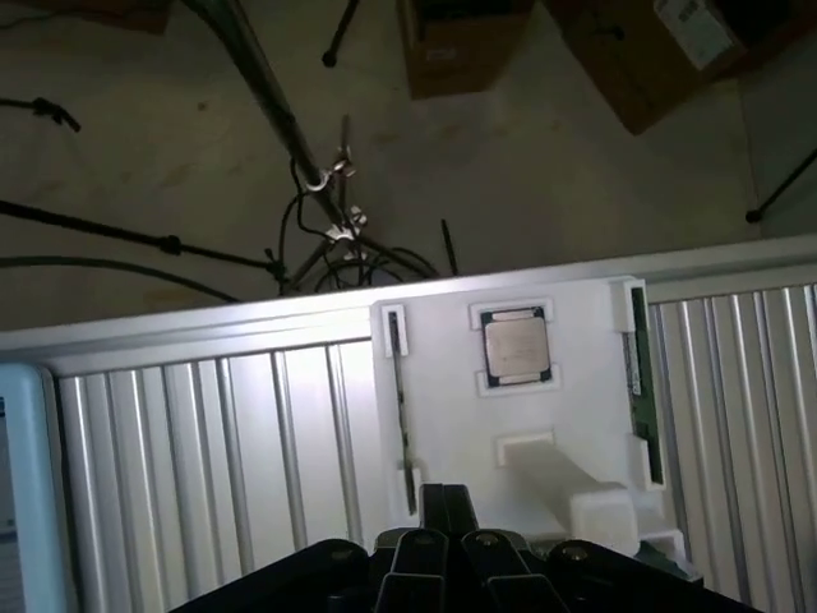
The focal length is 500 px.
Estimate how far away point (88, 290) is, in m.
1.169
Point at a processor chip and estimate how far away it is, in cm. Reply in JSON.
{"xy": [515, 335], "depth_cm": 34.4}
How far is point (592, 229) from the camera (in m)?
1.224
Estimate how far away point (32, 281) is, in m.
1.167
